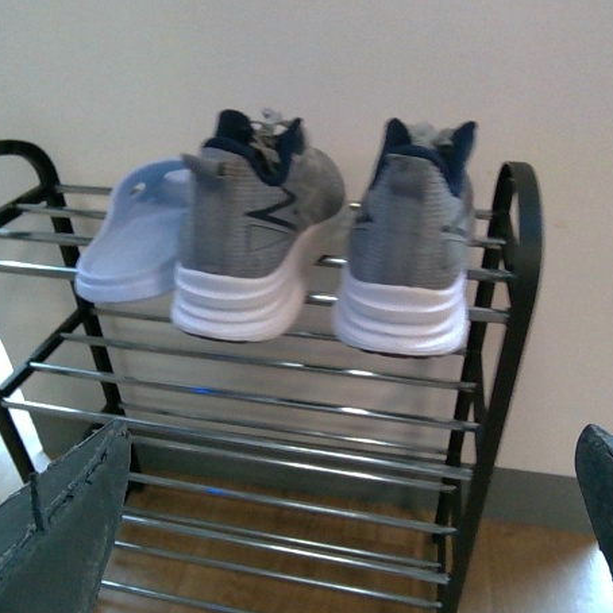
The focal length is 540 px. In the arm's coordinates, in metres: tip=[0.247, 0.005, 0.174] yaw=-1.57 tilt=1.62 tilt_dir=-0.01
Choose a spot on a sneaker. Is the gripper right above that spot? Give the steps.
Sneaker: pixel (269, 196)
Where the gripper would land: below the picture
Error right in the picture ≈ -0.033 m
Error up in the picture ≈ 0.248 m
Picture right, in the arm's axes = (cos(yaw), sin(yaw)) = (cos(-1.57), sin(-1.57)) = (0.001, -1.000)
Picture up, in the arm's axes = (-sin(yaw), cos(yaw)) = (1.000, 0.001)
Move = error right × picture right + error up × picture up = -0.033 × (0.001, -1.000) + 0.248 × (1.000, 0.001) = (0.248, 0.033) m
Target = tip + move = (0.247, 0.005) + (0.248, 0.033) = (0.495, 0.038) m
Length of the move = √(0.248² + 0.033²) = 0.250 m
Lined up (within 0.02 m)? 0.250 ≥ 0.02, so no
